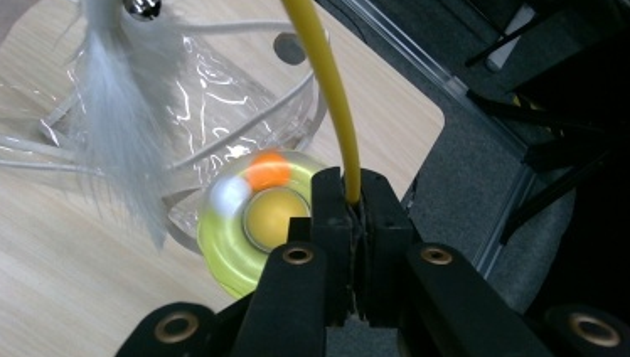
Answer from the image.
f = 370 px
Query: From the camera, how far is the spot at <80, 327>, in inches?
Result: 14.8 inches
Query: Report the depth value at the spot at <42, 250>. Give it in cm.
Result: 37.7 centimetres
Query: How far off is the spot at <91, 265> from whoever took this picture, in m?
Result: 0.388 metres
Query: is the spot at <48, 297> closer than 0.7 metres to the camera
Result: yes
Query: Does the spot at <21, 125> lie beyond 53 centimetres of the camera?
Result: no
